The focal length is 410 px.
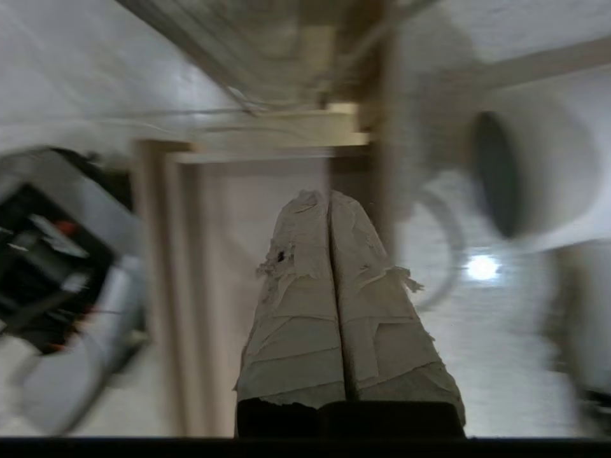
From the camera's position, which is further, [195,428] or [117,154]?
[117,154]

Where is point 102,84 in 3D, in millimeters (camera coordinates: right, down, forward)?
(-538, -384, 1067)

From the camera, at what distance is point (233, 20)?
3.335ft

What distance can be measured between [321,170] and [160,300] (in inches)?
15.25

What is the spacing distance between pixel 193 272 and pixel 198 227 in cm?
9.3

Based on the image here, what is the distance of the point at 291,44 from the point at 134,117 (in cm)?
45.4

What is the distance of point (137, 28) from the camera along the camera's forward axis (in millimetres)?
1044

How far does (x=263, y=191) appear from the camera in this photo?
0.83 m

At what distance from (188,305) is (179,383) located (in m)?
0.14

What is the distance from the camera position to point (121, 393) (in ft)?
3.57

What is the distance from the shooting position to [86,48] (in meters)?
1.05

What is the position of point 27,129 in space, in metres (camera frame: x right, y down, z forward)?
(-0.760, -0.273, 1.090)

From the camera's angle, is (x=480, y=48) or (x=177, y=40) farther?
(x=177, y=40)

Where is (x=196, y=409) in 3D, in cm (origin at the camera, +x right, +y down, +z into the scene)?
(-20.7, 34.4, 77.3)

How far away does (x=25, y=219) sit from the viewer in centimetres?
90.8

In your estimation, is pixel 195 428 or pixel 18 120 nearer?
pixel 195 428

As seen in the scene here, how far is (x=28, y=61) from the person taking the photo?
1.06 meters

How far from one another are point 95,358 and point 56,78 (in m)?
0.74

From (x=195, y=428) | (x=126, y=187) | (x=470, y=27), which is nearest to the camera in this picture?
(x=470, y=27)

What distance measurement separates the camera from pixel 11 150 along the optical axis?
1.10 metres

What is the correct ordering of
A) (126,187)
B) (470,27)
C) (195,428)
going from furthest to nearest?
(126,187) > (195,428) > (470,27)

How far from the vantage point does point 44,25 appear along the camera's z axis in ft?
3.44

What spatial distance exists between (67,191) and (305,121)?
58.6 centimetres
